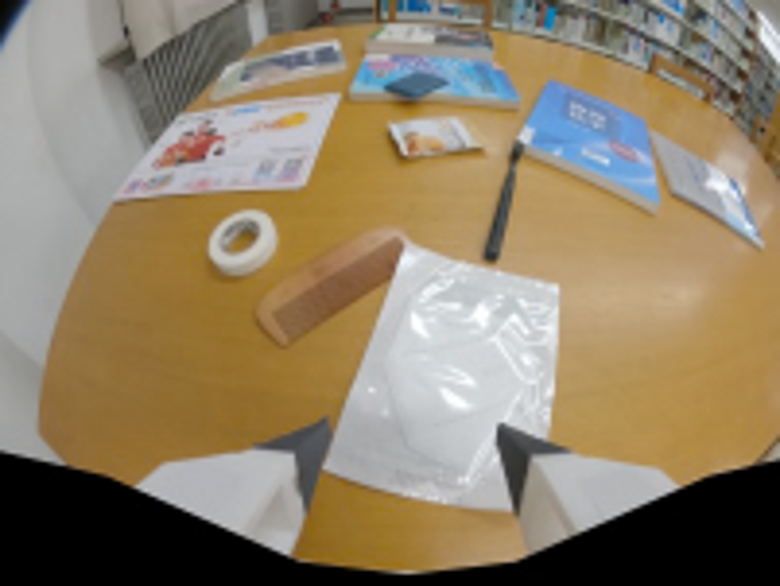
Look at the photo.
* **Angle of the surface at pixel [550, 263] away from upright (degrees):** 90
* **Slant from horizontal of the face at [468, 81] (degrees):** 1
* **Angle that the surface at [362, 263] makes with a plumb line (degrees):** 83
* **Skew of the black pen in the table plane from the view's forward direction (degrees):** 24
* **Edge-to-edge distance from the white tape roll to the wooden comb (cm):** 3.1
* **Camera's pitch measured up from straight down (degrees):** 32
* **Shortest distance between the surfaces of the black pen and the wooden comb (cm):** 6.9
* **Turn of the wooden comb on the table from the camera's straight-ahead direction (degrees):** 55
